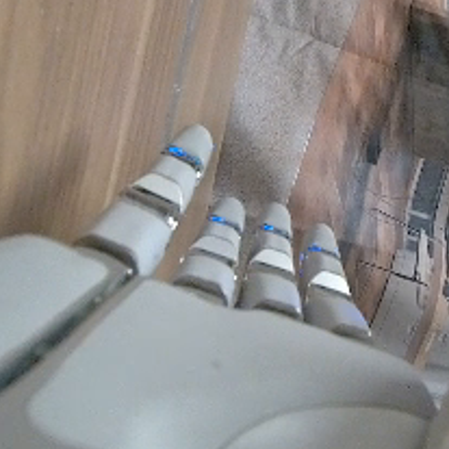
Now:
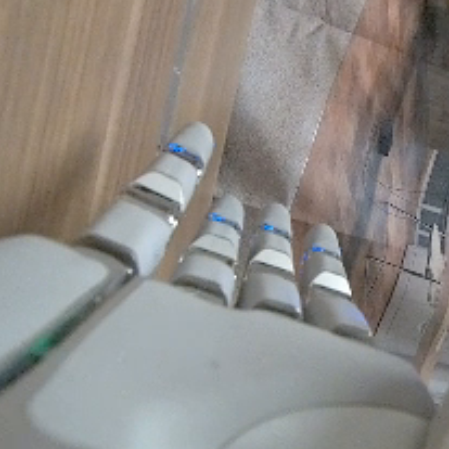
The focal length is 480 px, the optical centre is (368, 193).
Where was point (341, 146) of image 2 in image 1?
[331, 155]
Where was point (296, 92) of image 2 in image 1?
[287, 105]
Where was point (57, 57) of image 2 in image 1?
[79, 80]
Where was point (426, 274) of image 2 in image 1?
[414, 277]
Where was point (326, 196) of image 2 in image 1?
[317, 203]
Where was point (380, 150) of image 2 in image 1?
[369, 159]
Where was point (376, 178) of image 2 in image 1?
[365, 186]
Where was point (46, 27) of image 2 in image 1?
[72, 55]
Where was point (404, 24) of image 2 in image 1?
[390, 40]
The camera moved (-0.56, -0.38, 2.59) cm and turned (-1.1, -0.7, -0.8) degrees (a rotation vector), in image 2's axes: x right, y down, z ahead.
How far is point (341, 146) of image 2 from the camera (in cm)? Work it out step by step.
In image 1: (331, 155)
Lens distortion: small
Corrected for the turn = (331, 155) rotated by (1.1, 0.7, 0.8) degrees = (337, 145)
Parallax in x = 337 - 341 = -4 px, too small to triangulate
Estimated depth ≈ 57.8 cm
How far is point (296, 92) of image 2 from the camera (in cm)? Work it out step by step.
In image 1: (287, 105)
Lens distortion: small, but non-square pixels can throw off triangulation
Estimated depth ≈ 56.6 cm
